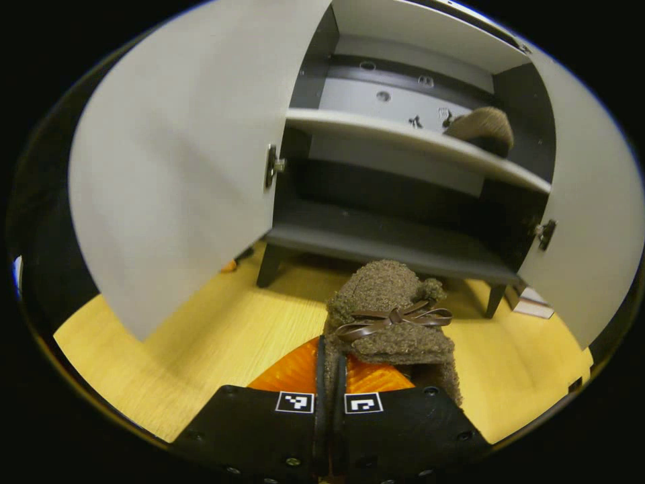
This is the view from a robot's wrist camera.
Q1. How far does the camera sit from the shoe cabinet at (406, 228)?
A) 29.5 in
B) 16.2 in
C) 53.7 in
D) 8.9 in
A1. B

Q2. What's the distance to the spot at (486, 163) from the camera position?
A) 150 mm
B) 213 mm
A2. B

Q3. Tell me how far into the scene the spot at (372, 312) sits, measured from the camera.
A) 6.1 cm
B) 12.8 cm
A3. B

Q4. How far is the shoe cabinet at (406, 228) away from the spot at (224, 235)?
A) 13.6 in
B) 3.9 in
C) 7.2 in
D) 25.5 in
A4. A

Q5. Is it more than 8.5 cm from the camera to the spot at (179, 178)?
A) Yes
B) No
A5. A

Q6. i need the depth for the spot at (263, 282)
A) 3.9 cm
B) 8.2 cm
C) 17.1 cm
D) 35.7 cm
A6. D

